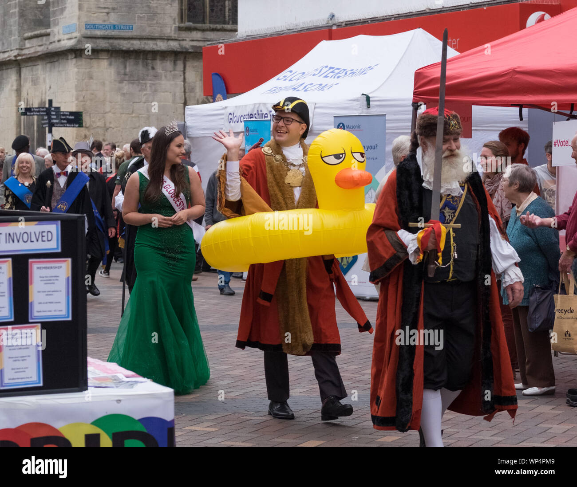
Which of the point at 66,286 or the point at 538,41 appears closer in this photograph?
the point at 66,286

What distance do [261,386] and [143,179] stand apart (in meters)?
1.82

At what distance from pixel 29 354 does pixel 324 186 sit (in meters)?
2.67

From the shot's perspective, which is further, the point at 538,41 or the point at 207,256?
the point at 538,41

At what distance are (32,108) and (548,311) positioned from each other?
16418 mm

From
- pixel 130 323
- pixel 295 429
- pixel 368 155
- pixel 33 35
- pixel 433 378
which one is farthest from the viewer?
pixel 33 35

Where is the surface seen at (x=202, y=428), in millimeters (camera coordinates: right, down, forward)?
(-535, 1151, 5648)

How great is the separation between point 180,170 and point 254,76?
1119 cm

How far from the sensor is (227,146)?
5.53 metres

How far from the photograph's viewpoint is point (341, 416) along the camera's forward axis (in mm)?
5766

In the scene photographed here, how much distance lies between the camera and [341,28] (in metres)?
15.5

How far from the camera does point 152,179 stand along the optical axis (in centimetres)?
660

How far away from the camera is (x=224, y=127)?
1381 cm

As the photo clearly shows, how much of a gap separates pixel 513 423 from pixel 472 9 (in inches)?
344

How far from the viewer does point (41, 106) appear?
101ft

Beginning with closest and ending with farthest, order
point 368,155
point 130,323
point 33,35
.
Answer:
point 130,323, point 368,155, point 33,35

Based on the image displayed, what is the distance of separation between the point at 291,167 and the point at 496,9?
787 centimetres

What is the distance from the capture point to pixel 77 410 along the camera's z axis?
311cm

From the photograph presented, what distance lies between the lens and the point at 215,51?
62.0 ft

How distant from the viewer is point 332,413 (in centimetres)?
569

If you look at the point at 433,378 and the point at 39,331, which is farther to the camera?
the point at 433,378

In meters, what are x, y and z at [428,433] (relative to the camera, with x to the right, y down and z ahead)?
(0.69, 0.94, 4.50)

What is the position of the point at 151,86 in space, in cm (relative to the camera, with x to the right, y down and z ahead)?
(-429, -493, 2844)
